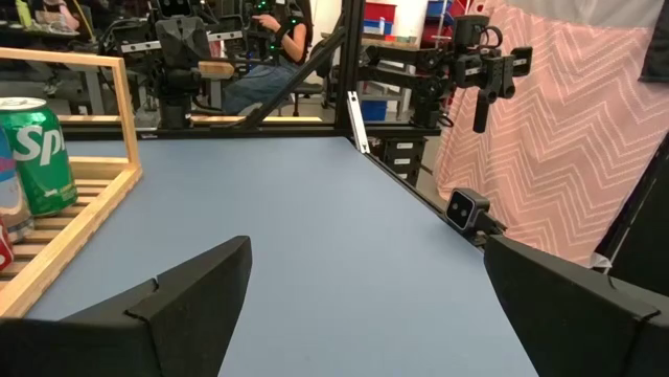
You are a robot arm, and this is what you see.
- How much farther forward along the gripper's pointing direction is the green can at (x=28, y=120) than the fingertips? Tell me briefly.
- 247 millimetres ahead.
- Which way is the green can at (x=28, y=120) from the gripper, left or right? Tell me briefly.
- Left!
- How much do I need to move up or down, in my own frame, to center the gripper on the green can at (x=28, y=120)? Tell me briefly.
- You need 6 millimetres up.
